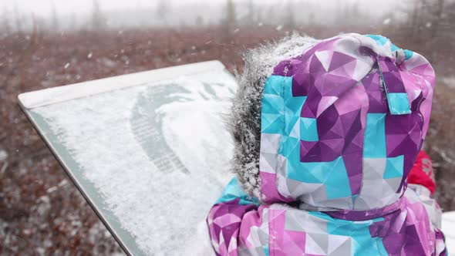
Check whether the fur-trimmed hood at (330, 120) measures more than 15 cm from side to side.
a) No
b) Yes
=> b
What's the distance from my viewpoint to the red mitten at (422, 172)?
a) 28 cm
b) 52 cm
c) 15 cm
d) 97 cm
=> d
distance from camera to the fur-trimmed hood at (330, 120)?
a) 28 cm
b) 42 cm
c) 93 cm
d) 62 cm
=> d
